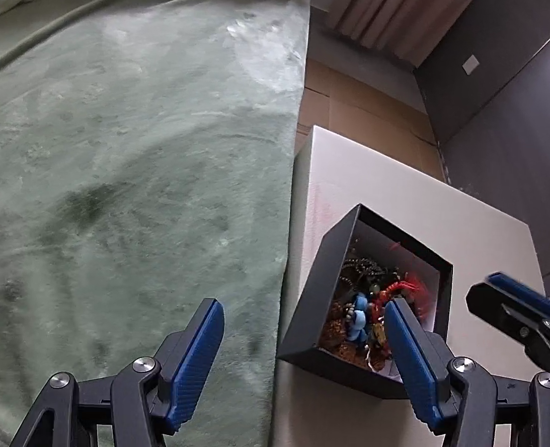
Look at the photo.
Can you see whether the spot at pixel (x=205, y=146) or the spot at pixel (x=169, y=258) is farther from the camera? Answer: The spot at pixel (x=205, y=146).
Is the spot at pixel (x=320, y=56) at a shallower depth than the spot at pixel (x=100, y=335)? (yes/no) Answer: No.
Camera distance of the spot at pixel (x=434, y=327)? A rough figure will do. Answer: 208 mm.
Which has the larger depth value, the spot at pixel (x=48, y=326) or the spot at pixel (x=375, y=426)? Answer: The spot at pixel (x=375, y=426).
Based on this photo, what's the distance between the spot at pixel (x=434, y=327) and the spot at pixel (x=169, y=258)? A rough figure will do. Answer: 206 mm.
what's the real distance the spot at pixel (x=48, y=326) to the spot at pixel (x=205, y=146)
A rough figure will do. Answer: 196 mm.
